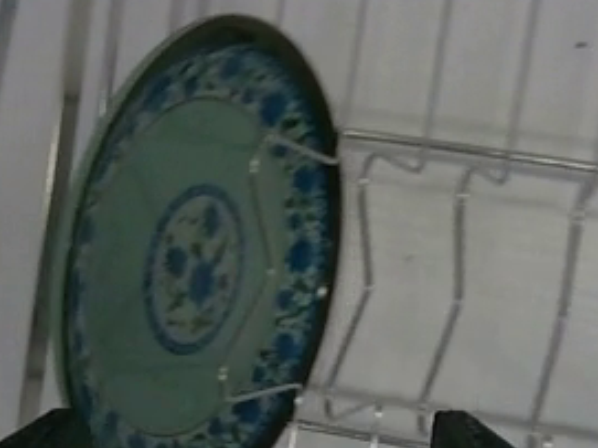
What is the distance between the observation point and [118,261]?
0.789 feet

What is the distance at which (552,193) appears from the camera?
326mm

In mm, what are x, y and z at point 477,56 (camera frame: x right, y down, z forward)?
(67, -62, 332)

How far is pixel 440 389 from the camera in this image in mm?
327

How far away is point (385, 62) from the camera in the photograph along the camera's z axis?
33.6 centimetres

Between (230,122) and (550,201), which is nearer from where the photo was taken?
(230,122)

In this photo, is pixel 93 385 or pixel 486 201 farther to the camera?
pixel 486 201

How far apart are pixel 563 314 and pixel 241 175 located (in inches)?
5.39

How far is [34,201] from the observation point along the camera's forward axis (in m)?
0.354

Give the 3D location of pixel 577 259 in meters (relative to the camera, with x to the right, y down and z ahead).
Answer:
(0.104, 0.014, 0.323)

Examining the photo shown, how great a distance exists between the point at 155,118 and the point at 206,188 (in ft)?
0.100

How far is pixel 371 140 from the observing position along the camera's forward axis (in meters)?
0.330

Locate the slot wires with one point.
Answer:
(367,281)

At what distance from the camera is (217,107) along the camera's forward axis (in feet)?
0.855

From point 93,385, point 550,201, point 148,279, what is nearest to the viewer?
point 93,385

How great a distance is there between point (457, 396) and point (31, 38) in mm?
222

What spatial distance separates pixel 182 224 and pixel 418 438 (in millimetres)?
132

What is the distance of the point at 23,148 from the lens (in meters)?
0.357
